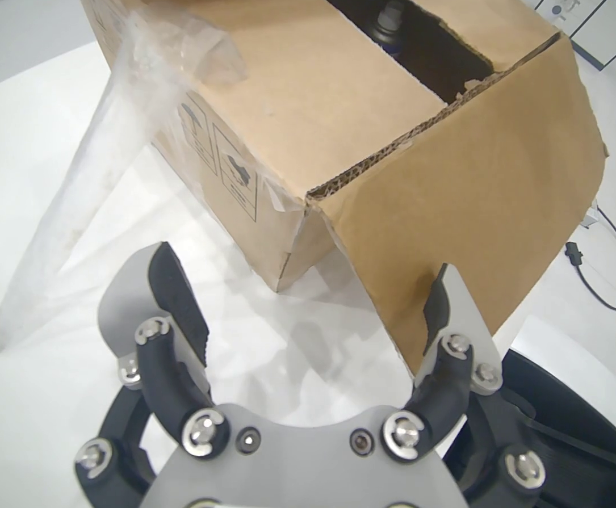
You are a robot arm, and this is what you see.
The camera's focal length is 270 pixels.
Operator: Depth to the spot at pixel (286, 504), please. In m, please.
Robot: Close to 0.052 m.
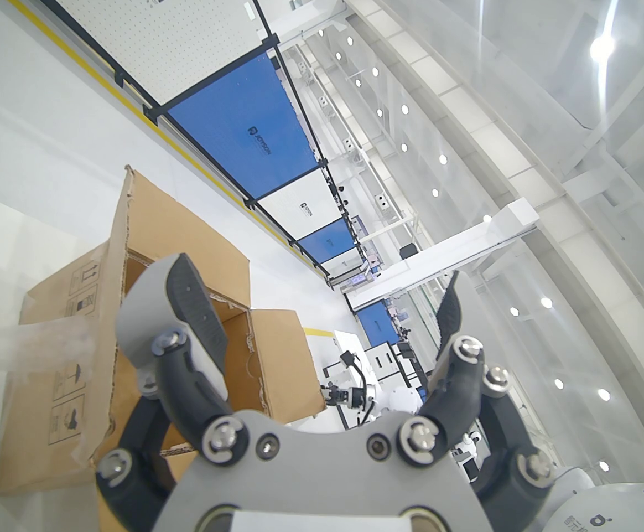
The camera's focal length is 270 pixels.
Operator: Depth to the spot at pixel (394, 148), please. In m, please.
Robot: Close to 8.026 m.
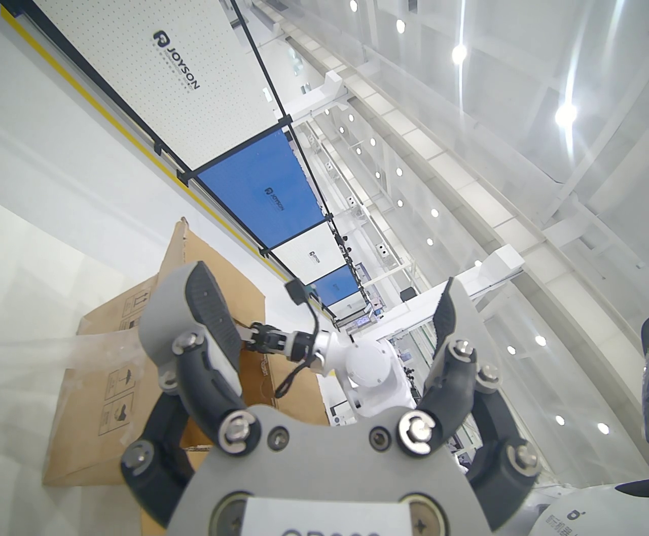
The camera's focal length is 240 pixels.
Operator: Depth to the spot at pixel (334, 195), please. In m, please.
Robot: Close to 8.211 m.
